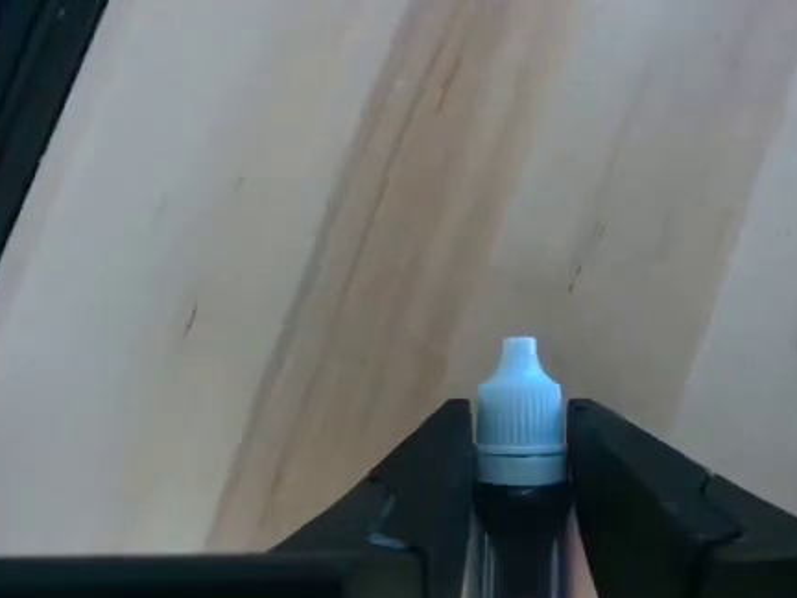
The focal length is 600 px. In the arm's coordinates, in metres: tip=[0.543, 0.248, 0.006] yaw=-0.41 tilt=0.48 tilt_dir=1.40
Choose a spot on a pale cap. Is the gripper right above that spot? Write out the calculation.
Pale cap: pixel (517, 460)
Spot straight below the gripper: (532, 432)
Offset right in the image ≈ -0.002 m
Offset up in the image ≈ -0.004 m
Image right, in the arm's axes = (cos(yaw), sin(yaw)) = (cos(-0.41), sin(-0.41)) = (0.917, -0.399)
Image up, in the arm's axes = (-sin(yaw), cos(yaw)) = (0.399, 0.917)
Move = offset right × image right + offset up × image up = -0.002 × (0.917, -0.399) + (-0.004) × (0.399, 0.917) = (-0.003, -0.003) m
Target = tip + move = (0.543, 0.248) + (-0.003, -0.003) = (0.540, 0.245) m
Length of the move = √((-0.003)² + (-0.003)²) = 0.004 m
Lined up (within 0.02 m)? 0.004 < 0.02, so yes
